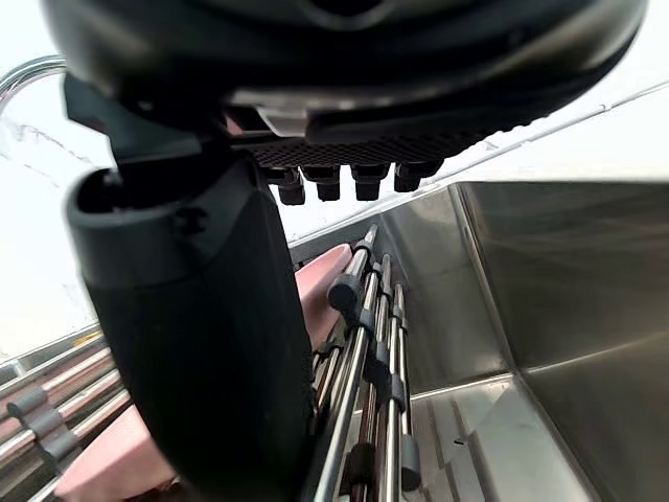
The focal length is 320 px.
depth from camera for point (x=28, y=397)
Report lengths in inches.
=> Maybe 7.5in.
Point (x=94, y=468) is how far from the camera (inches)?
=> I'd say 5.0in.
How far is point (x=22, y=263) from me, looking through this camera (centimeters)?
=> The depth is 57.4cm.
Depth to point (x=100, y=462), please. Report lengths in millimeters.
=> Looks like 127mm.
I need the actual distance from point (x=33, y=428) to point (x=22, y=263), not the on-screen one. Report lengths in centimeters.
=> Around 56.6cm.
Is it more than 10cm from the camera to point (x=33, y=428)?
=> yep
